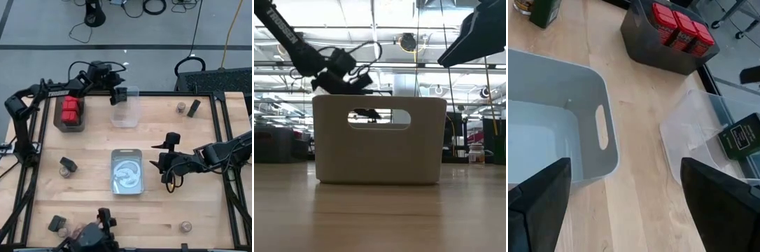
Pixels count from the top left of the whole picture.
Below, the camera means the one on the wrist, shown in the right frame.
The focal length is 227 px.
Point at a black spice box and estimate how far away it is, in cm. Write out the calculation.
Position in the image: (745, 136)
Edge pixels: (737, 121), (753, 152)
Size in pixels = √((753 − 737)² + (152 − 121)²) = 35 px
True size ≈ 6.1 cm
Depth = focal length × true size / size in pixels = 227 × 6.1 / 35 = 39.6 cm
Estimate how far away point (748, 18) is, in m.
3.614
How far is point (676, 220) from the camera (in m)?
0.312
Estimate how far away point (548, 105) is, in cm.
31.6
